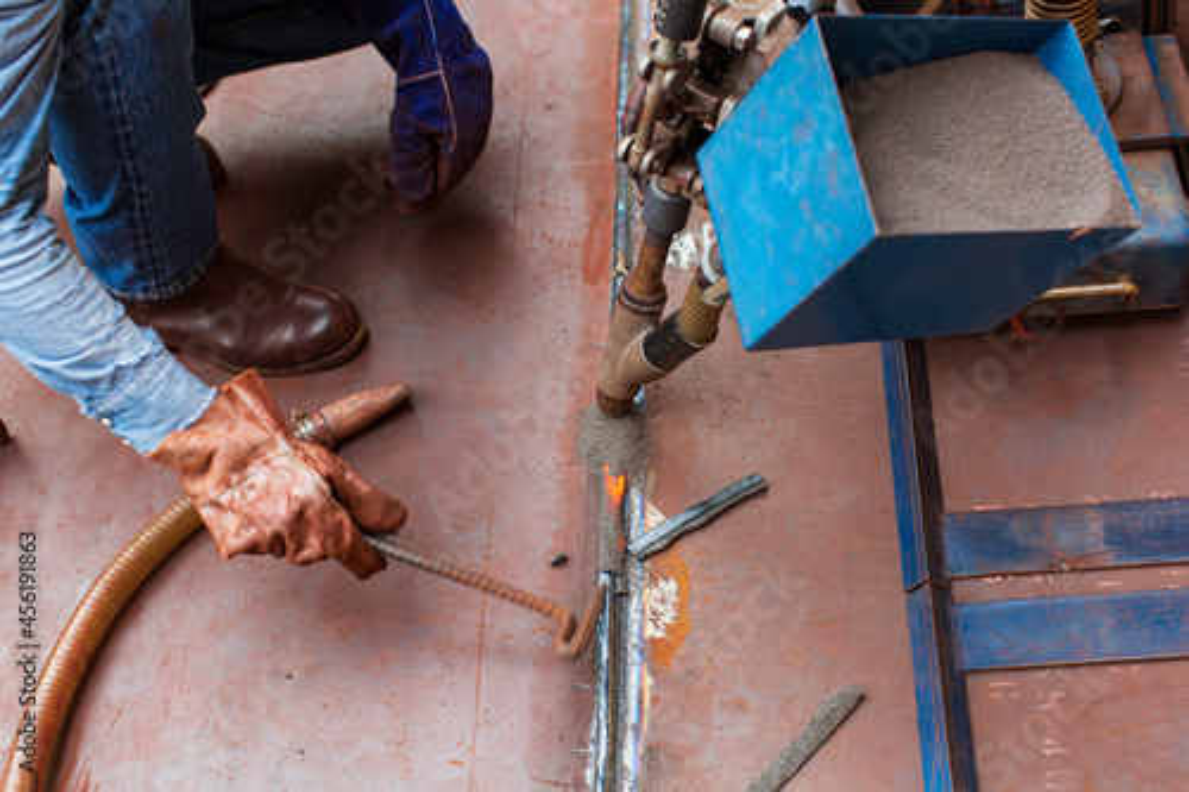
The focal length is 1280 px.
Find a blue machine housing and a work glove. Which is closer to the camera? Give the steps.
Blue machine housing: at (828, 203), depth ≈ 78.9 cm
Work glove: at (274, 486), depth ≈ 99.4 cm
Comparison: 78.9 < 99.4
Answer: blue machine housing
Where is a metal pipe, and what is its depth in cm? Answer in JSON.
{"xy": [659, 346], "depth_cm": 109.2}
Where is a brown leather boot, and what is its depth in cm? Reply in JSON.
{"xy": [255, 319], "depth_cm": 127.8}
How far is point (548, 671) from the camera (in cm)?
111.9
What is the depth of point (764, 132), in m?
0.84
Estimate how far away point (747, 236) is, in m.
0.86
